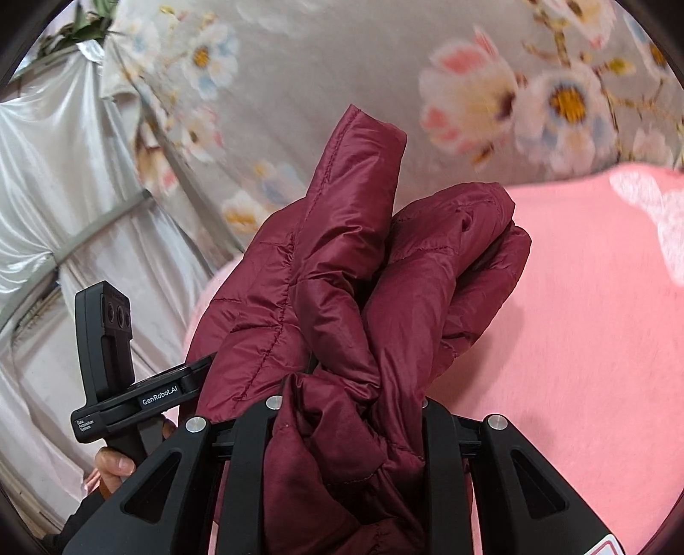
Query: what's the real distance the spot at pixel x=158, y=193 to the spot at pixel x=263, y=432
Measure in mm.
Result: 679
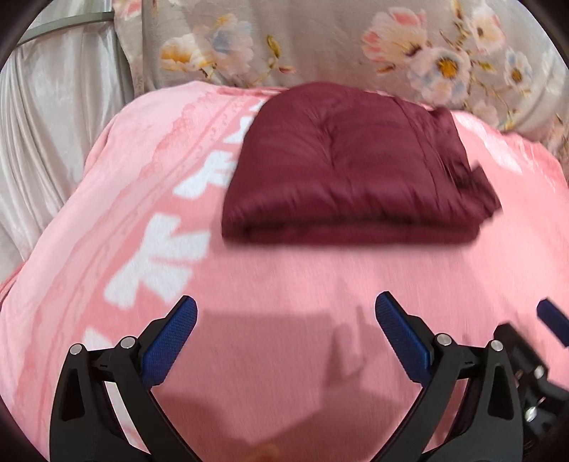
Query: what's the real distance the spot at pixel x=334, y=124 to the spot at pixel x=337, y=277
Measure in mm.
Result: 141
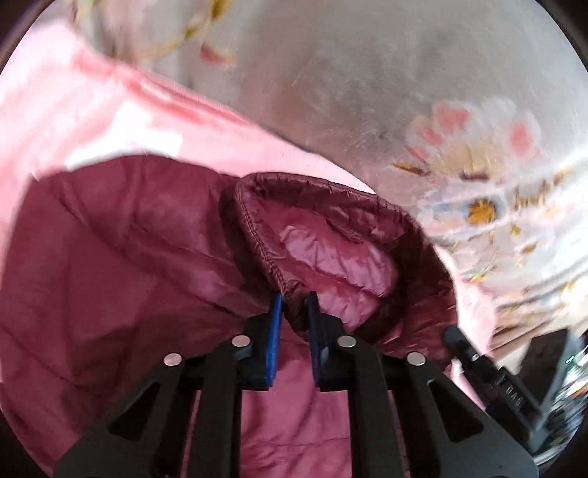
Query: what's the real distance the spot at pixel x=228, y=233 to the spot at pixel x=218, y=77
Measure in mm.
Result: 165
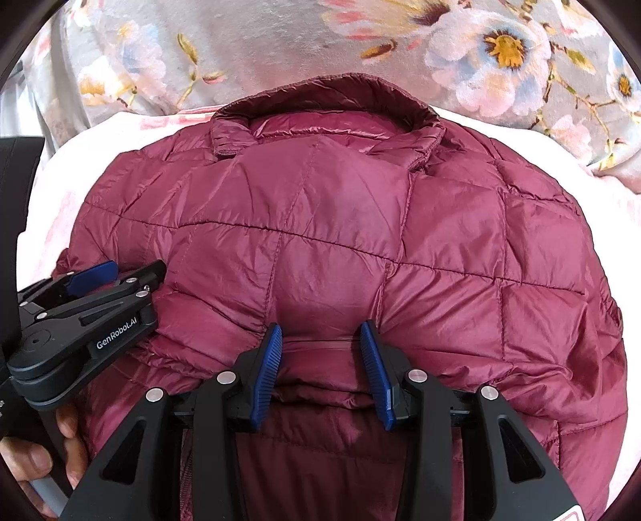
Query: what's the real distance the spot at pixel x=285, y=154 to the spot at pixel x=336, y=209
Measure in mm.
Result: 52
